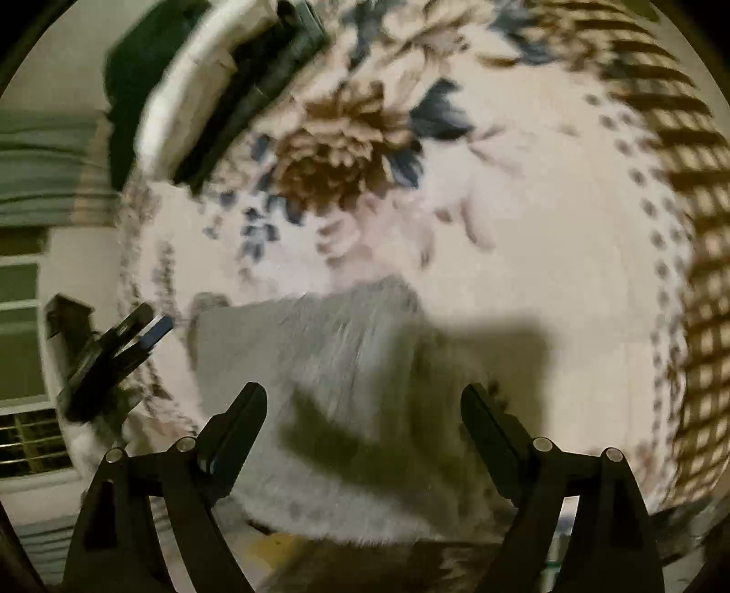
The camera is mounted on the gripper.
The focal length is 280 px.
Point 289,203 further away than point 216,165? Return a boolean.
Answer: false
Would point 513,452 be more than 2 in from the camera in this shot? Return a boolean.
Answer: true
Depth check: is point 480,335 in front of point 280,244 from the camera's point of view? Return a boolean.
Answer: true
